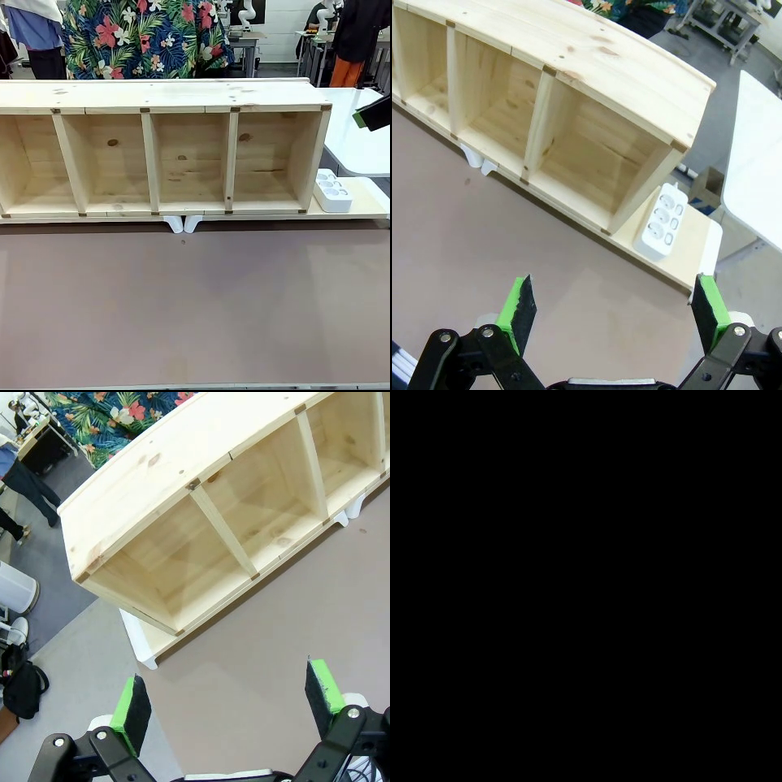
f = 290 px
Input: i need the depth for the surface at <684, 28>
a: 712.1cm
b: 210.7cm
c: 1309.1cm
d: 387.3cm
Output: d: 387.3cm
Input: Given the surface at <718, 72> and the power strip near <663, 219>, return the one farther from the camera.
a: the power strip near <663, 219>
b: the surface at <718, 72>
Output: b: the surface at <718, 72>
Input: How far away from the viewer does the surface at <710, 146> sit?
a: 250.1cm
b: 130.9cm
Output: a: 250.1cm
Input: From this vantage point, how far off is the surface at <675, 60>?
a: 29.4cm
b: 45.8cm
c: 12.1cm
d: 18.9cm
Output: b: 45.8cm
